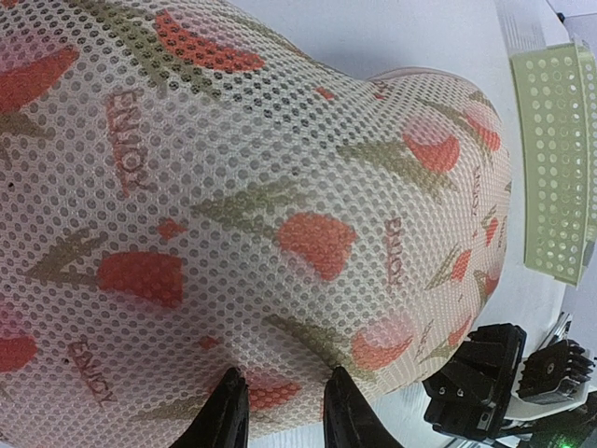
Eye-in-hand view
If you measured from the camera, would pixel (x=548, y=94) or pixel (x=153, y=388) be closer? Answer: pixel (x=153, y=388)
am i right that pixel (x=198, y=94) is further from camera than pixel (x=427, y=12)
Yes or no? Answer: no
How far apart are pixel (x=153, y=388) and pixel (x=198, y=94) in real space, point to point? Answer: 8.4 centimetres
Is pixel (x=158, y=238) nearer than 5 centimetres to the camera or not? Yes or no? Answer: no
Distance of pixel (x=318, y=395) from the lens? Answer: 9.6 centimetres
